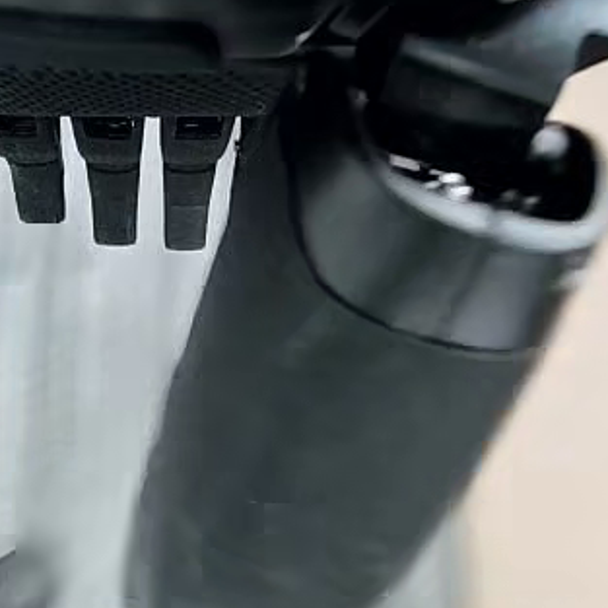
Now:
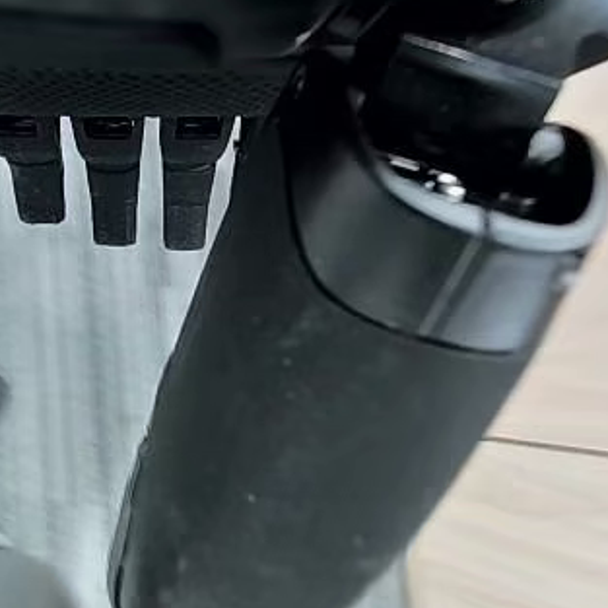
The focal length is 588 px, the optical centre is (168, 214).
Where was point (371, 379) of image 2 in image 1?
on the gripper
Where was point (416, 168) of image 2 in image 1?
on the gripper
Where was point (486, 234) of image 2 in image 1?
on the gripper
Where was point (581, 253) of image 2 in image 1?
on the gripper
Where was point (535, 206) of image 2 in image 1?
on the gripper
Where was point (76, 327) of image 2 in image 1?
hidden
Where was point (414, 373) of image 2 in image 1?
on the gripper
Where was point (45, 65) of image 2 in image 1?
on the gripper
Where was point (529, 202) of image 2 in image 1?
on the gripper
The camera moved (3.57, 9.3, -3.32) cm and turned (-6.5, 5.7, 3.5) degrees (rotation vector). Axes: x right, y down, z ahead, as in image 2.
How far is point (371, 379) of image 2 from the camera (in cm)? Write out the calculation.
Match in image 1: it moves with the camera, so can't triangulate
Depth by eye ≈ 6.3 cm
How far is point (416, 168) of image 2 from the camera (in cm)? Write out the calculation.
Match in image 1: it moves with the camera, so can't triangulate
Depth by eye ≈ 6.1 cm
